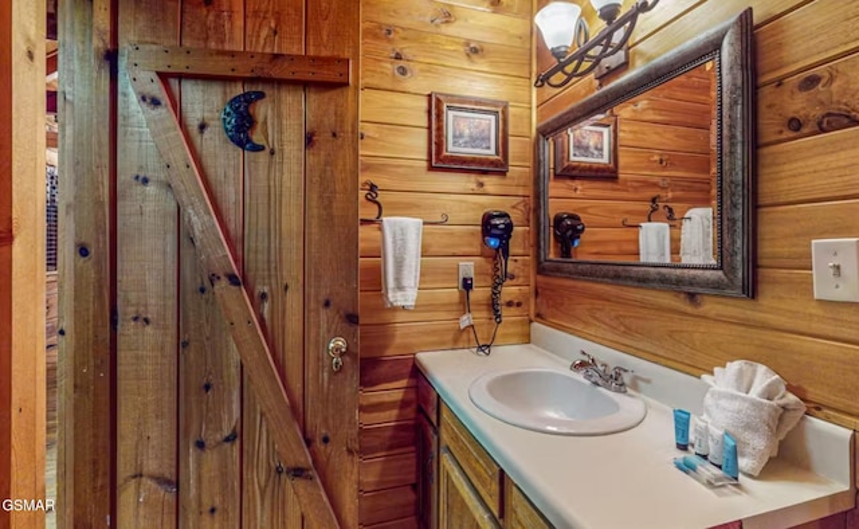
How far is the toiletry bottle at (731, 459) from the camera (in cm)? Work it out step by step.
Edges: (730, 434), (730, 477)
Physical size ≈ 7.9 cm
Size in pixels = 477 − 434 = 43 px
Focal length ≈ 380 px
Distance = focal length × physical size ÷ size in pixels = 380 × 7.9 ÷ 43 = 69.8 cm
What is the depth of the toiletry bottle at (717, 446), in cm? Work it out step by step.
Edges: (716, 427), (715, 465)
Physical size ≈ 7.3 cm
Size in pixels = √((716 − 715)² + (465 − 427)²) = 38 px
Distance = focal length × physical size ÷ size in pixels = 380 × 7.3 ÷ 38 = 73.0 cm
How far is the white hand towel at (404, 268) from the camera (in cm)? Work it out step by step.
Edges: (402, 216), (397, 307)
Physical size ≈ 33.6 cm
Size in pixels = √((402 − 397)² + (307 − 216)²) = 91 px
Distance = focal length × physical size ÷ size in pixels = 380 × 33.6 ÷ 91 = 140.3 cm
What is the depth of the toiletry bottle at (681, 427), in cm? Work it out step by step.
Edges: (681, 409), (681, 450)
Physical size ≈ 8.7 cm
Size in pixels = 450 − 409 = 41 px
Distance = focal length × physical size ÷ size in pixels = 380 × 8.7 ÷ 41 = 80.6 cm
